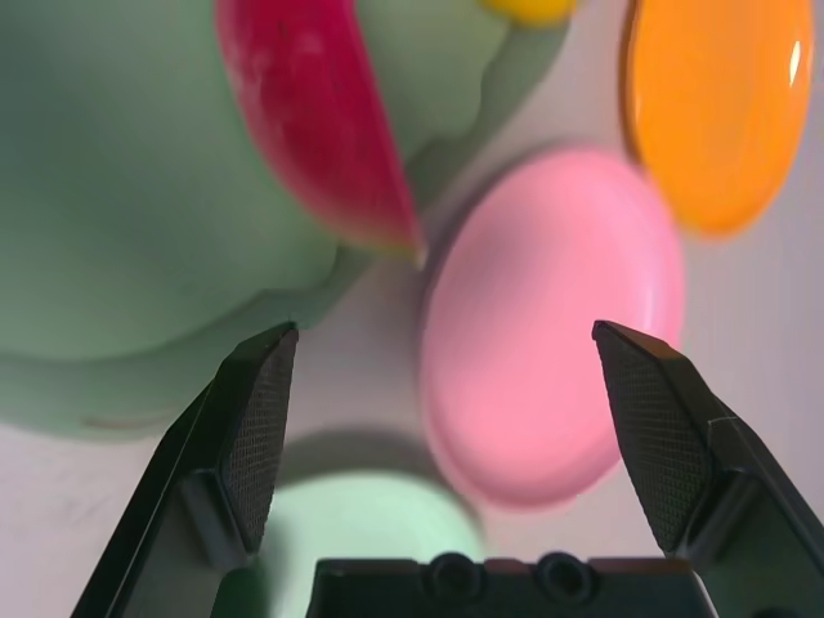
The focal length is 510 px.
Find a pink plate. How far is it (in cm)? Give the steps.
Position in the image: (568, 247)
Endpoints: (466, 493), (628, 166)
Size in the image = sqrt((628 - 466)^2 + (493 - 166)^2) = 365 px
Real size ≈ 18.3 cm
Distance = focal length * real size / size in the image = 510 * 18.3 / 365 = 25.6 cm
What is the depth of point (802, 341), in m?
0.388
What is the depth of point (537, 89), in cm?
24.8
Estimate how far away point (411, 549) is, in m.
0.243
